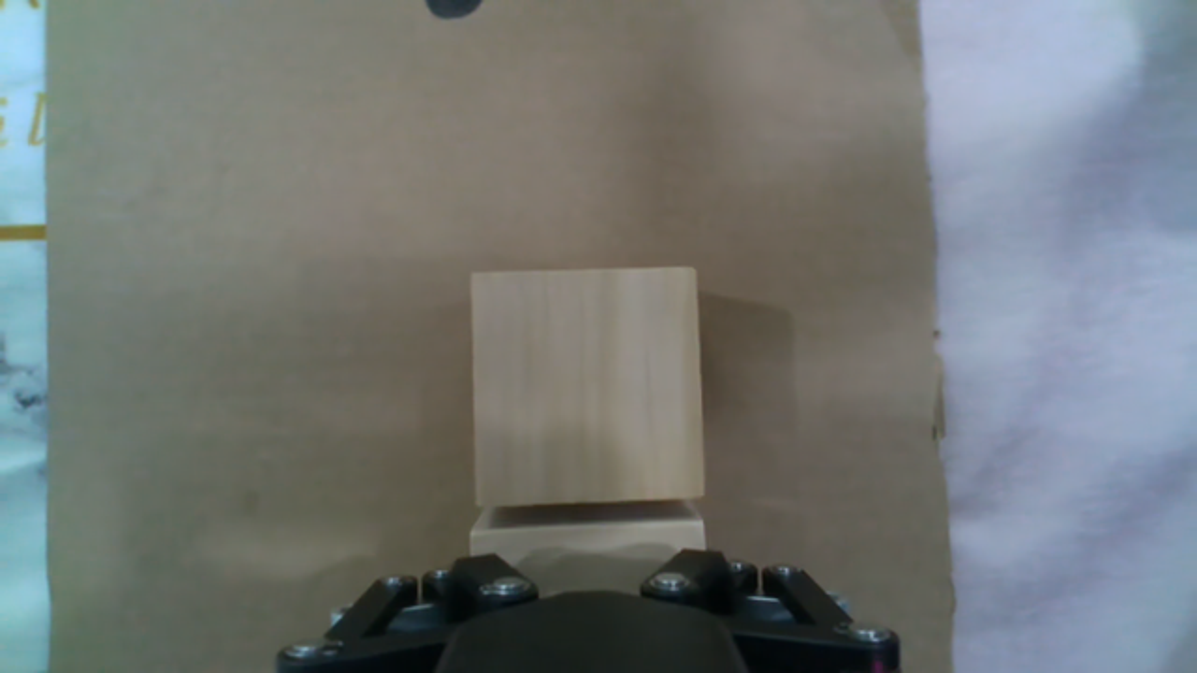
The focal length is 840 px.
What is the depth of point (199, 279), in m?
0.273
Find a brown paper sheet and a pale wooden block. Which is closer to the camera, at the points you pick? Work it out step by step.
Brown paper sheet: at (322, 156), depth ≈ 27.6 cm
Pale wooden block: at (588, 384), depth ≈ 21.9 cm
Depths: 21.9 < 27.6
Closer: pale wooden block
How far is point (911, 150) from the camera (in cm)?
28.8
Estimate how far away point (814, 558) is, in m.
0.282
